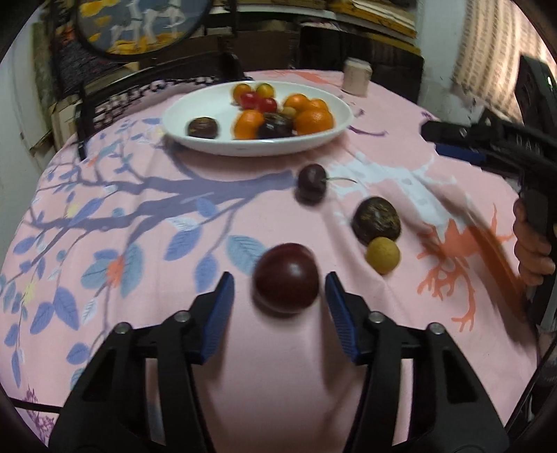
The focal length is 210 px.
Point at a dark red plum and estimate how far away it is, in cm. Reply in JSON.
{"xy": [286, 277], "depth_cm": 10.6}
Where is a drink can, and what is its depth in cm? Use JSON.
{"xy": [355, 77], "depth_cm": 38.8}
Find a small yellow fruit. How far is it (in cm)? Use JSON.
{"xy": [382, 254], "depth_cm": 13.4}
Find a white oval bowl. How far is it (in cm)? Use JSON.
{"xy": [181, 115], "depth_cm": 25.9}
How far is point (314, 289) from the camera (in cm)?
11.0
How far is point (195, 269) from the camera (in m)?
0.14
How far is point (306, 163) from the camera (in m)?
0.22
